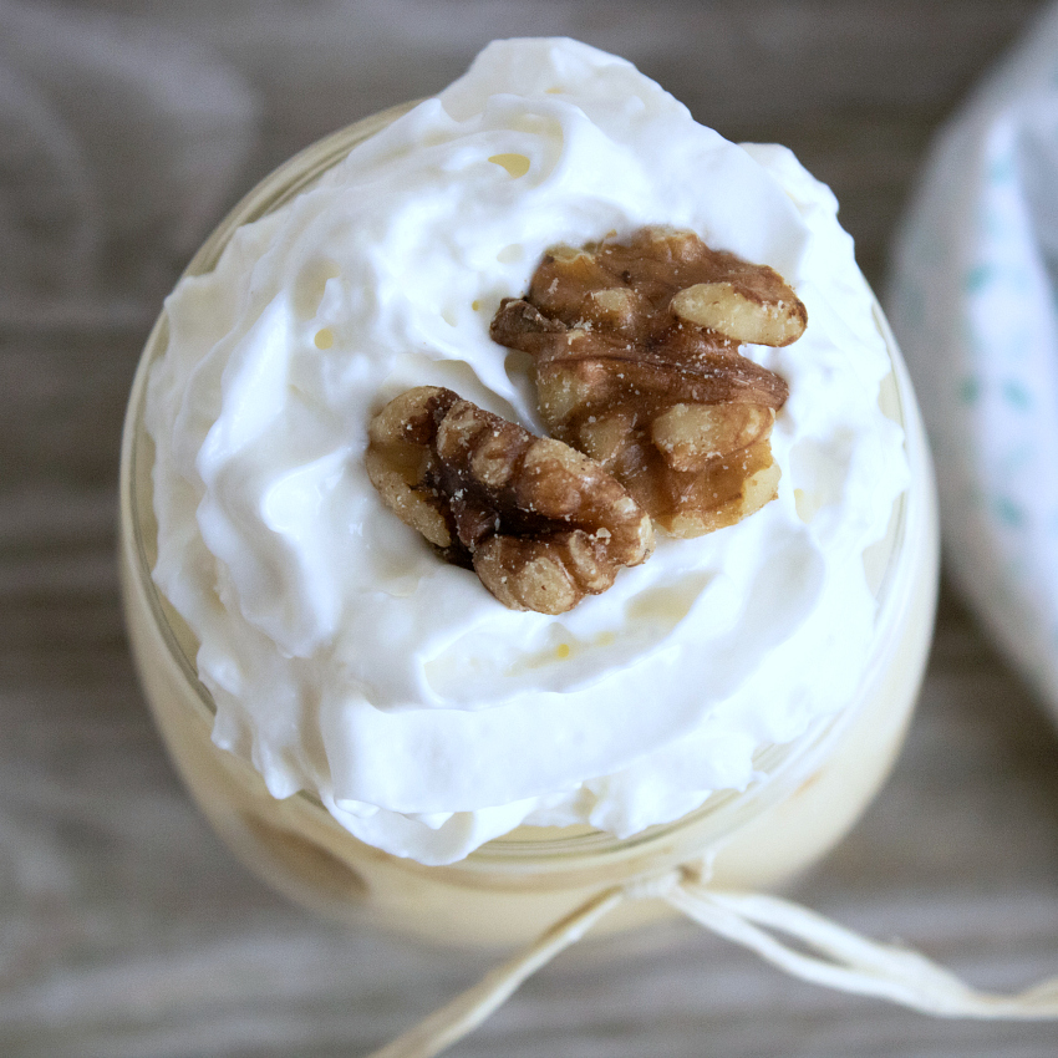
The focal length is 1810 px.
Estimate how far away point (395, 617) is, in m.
0.16
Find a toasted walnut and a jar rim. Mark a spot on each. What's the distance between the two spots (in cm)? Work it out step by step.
Toasted walnut: at (661, 370), depth ≈ 15.8 cm
Jar rim: at (163, 613), depth ≈ 18.0 cm
Offset in the image plane ≈ 5.3 cm
Depth offset = 18.0 - 15.8 = 2.2 cm
Straight-line distance = √(offset in the image plane² + depth offset²) = √(5.3² + 2.2²) = 5.7 cm
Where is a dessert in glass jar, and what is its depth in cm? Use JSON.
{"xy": [476, 600], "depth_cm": 15.6}
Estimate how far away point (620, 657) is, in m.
0.16
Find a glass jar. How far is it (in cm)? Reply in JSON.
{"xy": [530, 858], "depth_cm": 17.7}
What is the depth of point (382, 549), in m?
0.16
